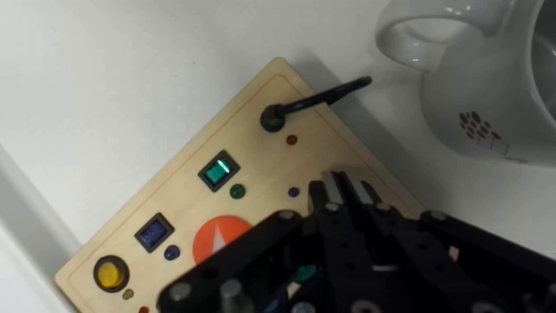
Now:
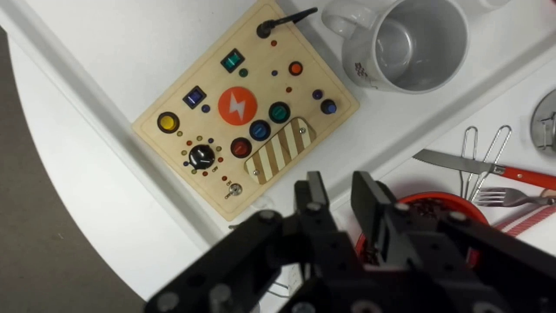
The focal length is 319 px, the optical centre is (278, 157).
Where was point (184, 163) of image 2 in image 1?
out of view
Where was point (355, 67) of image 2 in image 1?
[461, 121]
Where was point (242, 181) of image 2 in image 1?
out of view
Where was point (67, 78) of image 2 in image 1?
out of view
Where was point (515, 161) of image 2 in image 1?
out of view
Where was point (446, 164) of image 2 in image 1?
out of view
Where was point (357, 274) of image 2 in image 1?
on the gripper
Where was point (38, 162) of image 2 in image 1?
hidden
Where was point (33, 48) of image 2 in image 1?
out of view
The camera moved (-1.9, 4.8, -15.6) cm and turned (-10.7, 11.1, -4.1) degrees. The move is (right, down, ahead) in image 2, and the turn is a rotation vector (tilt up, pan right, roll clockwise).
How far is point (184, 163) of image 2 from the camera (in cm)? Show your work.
Match in image 1: out of view, so can't triangulate
Estimated depth ~ 34.3 cm
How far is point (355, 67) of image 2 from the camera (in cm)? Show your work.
Match in image 1: (461, 121)
Lens distortion: small
Corrected for the turn = (461, 121) rotated by (10.7, -11.1, 4.1) degrees = (395, 75)
Disparity in x = 395 - 355 = 40 px
Pixels from centre = 395 - 278 = 117 px
Depth = (focal length * move right - pixels from centre * move ahead) / disparity = (319 * (-1.9) - 117 * (-15.6)) / 40 = (-606.1 - (-1825.2)) / 40 = 1219.1 / 40 = 30.5 cm
